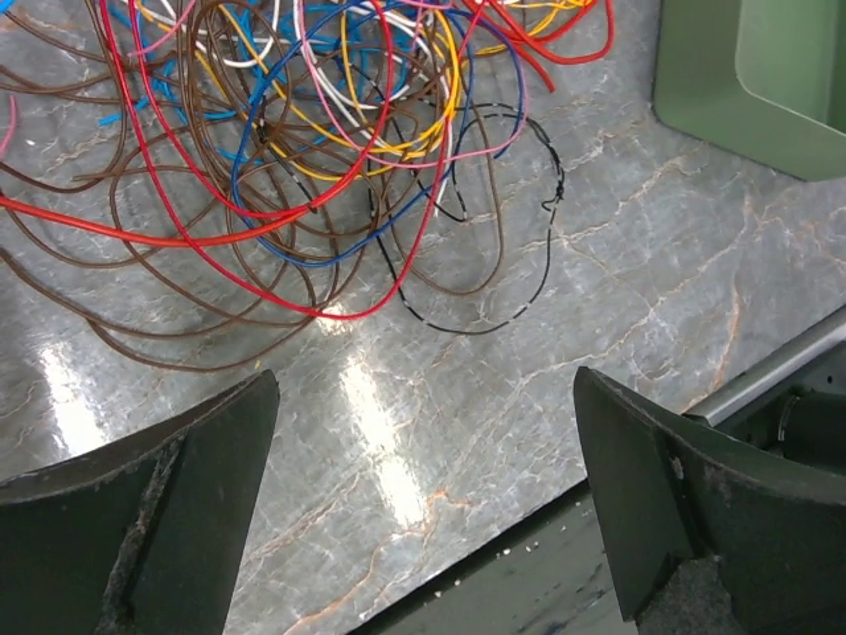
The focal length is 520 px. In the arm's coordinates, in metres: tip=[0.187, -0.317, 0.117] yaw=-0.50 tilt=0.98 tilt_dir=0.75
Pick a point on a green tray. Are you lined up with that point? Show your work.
Green tray: pixel (756, 102)
Going straight down, the gripper lands at: (334, 365)
Error right in the picture ~ 0.220 m
Error up in the picture ~ 0.141 m
Picture right, in the arm's axes = (cos(yaw), sin(yaw)) = (cos(-0.50), sin(-0.50)) = (0.878, -0.479)
Picture up, in the arm's axes = (-sin(yaw), cos(yaw)) = (0.479, 0.878)
Move = error right * picture right + error up * picture up = 0.220 * (0.878, -0.479) + 0.141 * (0.479, 0.878) = (0.261, 0.018) m
New position = tip + move = (0.187, -0.317) + (0.261, 0.018) = (0.448, -0.299) m
Distance to move = sqrt(0.261**2 + 0.018**2) = 0.262 m
Lined up (within 0.02 m)? 0.262 >= 0.02, so no
